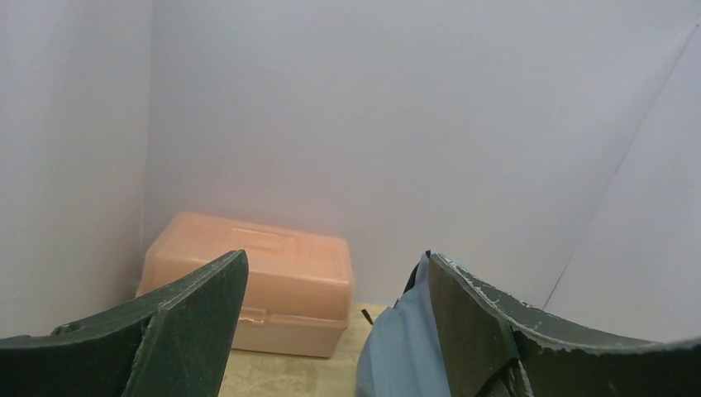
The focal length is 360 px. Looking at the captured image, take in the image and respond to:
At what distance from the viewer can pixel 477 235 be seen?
1.004 m

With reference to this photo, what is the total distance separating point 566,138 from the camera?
0.925 meters

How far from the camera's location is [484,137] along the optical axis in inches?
34.85

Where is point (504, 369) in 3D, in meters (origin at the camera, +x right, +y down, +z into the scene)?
(0.032, 0.036, 0.075)

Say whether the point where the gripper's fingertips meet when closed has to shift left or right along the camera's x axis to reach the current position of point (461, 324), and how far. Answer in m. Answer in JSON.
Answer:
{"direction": "right", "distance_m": 0.038}

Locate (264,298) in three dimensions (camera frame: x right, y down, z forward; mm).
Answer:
(-176, 192, 697)

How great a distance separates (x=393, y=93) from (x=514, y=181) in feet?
1.374

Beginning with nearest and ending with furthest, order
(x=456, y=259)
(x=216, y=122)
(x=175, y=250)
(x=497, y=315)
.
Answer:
(x=497, y=315) < (x=175, y=250) < (x=216, y=122) < (x=456, y=259)

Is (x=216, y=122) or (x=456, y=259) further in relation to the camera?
(x=456, y=259)

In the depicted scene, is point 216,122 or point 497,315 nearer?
point 497,315

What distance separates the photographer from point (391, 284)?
101.5cm

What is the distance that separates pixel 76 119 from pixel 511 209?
3.179 ft

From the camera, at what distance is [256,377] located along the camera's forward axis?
0.710m

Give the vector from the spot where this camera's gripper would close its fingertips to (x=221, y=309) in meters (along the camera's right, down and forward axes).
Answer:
(-0.037, 0.012, -0.030)

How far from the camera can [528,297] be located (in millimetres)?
1133

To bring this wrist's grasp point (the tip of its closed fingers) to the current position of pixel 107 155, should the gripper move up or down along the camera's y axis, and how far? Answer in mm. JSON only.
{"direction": "up", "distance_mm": 97}

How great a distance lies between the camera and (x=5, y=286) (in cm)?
38.9

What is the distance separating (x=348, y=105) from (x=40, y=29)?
20.81 inches

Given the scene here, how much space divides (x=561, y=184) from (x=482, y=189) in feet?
0.782

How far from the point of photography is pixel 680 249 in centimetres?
81.0

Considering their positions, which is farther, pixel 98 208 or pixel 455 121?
pixel 455 121

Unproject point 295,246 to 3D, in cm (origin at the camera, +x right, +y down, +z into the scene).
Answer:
(-13.2, 10.4, 79.3)

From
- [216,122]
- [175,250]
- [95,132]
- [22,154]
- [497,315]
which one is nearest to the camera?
[497,315]

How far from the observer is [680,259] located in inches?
31.79

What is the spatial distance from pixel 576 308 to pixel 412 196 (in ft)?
2.024

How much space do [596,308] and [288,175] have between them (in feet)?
3.006

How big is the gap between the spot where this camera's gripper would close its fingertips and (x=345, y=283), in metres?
0.594
